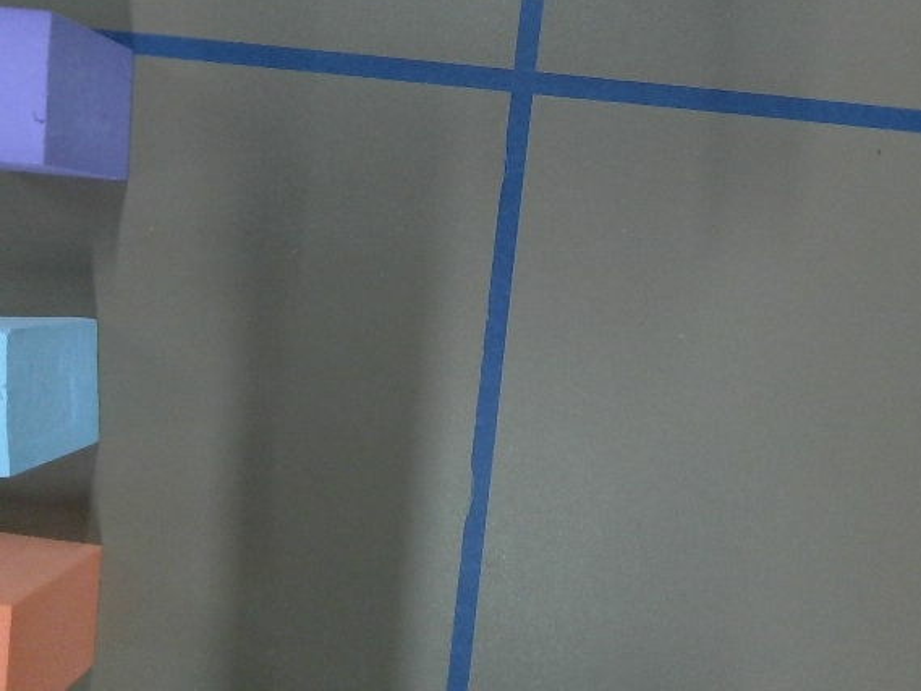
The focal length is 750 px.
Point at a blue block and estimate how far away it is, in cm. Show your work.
Position in the image: (49, 355)
Edges: (49, 317), (49, 460)
Size in the image = 460 - 317 = 143 px
Actual size ~ 6.1 cm
Depth = focal length * actual size / size in the image = 750 * 6.1 / 143 = 32.0 cm
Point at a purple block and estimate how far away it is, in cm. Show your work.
Position in the image: (67, 76)
Edges: (66, 18), (66, 173)
Size in the image = 173 - 18 = 155 px
Actual size ~ 6.1 cm
Depth = focal length * actual size / size in the image = 750 * 6.1 / 155 = 29.5 cm
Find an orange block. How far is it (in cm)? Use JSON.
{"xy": [49, 576], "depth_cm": 32.2}
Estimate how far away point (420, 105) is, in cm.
34.5
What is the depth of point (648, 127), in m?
0.343
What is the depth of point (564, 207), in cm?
34.6
